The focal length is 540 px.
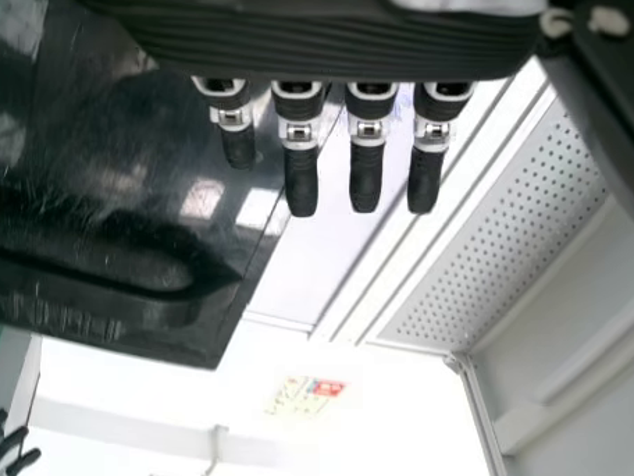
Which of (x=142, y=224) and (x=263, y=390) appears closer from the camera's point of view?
(x=142, y=224)

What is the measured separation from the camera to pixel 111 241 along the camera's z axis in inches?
11.38

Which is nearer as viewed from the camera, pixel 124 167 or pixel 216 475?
pixel 124 167

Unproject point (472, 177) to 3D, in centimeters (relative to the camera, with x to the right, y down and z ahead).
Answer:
(20.9, -8.1, 70.9)

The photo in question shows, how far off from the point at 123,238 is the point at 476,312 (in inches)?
29.27

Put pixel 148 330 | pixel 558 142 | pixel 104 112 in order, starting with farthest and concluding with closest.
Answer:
pixel 558 142 > pixel 148 330 > pixel 104 112

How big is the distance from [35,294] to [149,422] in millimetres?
984

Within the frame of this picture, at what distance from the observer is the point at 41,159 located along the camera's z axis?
25.1cm

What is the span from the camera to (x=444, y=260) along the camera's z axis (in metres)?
0.813

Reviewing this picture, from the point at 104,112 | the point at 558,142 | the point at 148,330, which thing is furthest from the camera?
the point at 558,142

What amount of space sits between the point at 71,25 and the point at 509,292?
0.825 meters

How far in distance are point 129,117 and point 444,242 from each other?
2.015 feet

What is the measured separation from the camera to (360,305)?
0.870 m

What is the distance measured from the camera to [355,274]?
81.9 cm

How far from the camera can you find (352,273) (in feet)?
2.705

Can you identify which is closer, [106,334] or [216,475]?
[106,334]

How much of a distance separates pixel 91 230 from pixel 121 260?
25 mm

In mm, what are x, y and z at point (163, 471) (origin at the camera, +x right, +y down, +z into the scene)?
(-345, 525, 1129)

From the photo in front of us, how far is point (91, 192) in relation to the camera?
10.49 inches

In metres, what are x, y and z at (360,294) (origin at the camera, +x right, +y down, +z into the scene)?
(0.068, 0.089, 0.850)

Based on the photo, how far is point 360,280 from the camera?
83.0cm

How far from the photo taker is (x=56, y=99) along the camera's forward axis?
0.231 meters

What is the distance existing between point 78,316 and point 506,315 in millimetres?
773
